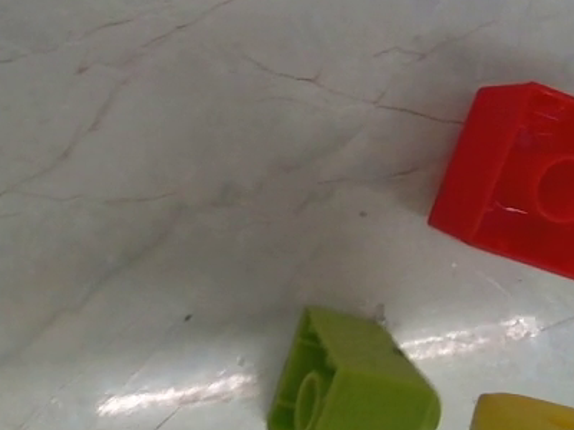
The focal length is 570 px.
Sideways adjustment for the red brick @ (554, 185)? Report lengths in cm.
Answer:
right by 6.4 cm
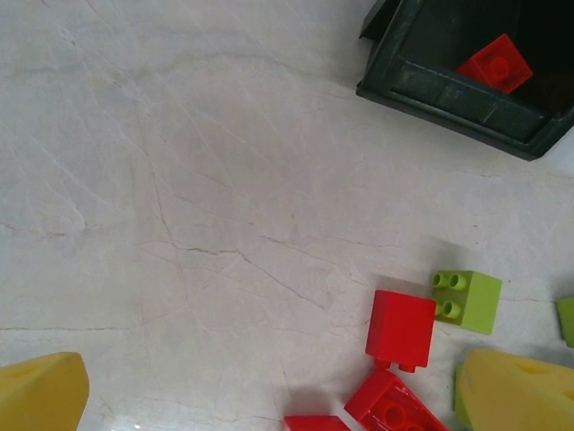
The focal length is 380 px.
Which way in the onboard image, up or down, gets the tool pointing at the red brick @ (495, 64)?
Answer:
up
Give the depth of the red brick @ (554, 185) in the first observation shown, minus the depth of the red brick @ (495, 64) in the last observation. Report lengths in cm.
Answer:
-12.0 cm
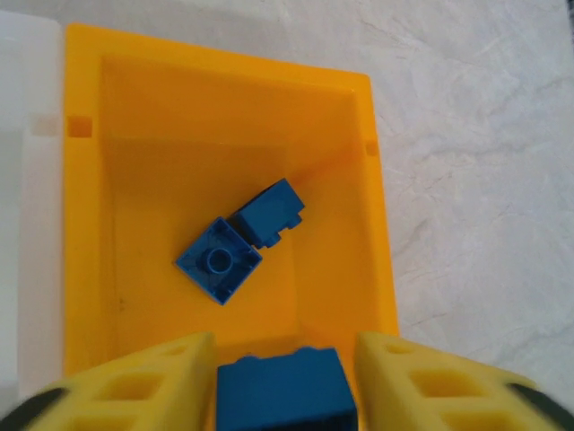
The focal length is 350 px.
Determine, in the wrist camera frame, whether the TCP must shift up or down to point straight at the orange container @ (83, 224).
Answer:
up
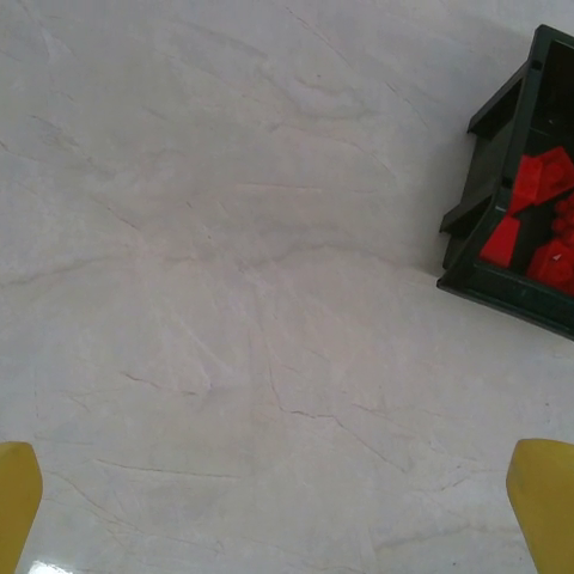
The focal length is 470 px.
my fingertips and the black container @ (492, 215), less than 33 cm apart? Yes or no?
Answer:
yes
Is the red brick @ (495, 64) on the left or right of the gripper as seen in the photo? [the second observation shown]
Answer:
right
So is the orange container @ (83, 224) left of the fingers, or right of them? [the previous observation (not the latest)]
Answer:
left
